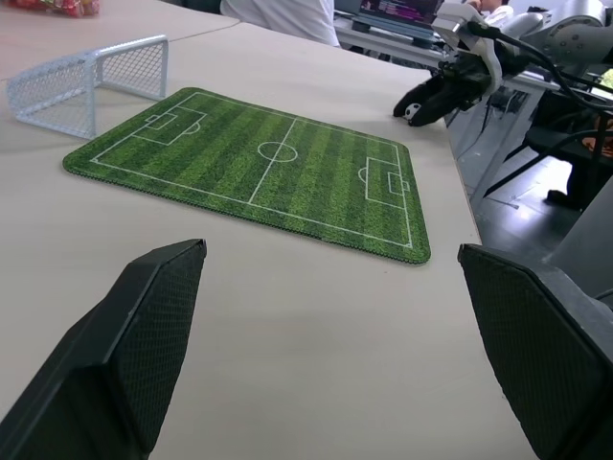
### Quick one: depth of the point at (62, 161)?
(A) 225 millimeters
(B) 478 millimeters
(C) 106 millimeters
A

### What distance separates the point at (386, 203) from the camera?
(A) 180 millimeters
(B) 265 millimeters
B

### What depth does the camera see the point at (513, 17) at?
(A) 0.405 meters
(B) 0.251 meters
A

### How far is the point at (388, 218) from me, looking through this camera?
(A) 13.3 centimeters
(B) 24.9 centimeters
B

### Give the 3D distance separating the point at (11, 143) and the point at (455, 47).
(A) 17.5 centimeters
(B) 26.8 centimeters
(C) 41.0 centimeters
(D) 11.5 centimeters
C

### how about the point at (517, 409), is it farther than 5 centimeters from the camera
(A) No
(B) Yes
B

